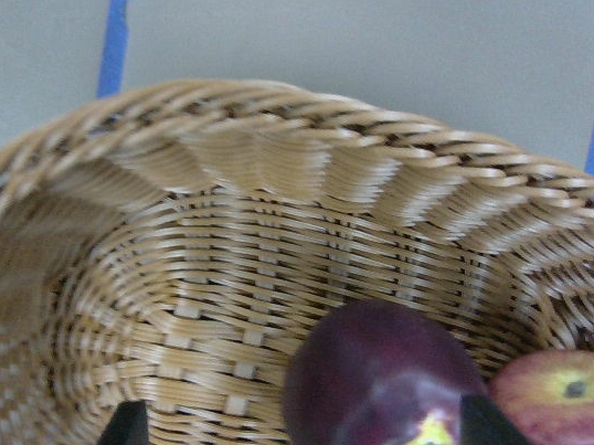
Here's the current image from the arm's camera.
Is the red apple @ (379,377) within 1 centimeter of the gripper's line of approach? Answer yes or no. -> no
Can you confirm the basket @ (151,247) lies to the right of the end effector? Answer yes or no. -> no
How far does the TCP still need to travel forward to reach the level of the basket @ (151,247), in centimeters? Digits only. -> 6.8
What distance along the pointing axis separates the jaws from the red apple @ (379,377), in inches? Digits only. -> 0.5
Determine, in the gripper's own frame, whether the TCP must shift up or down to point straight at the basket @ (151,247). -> up
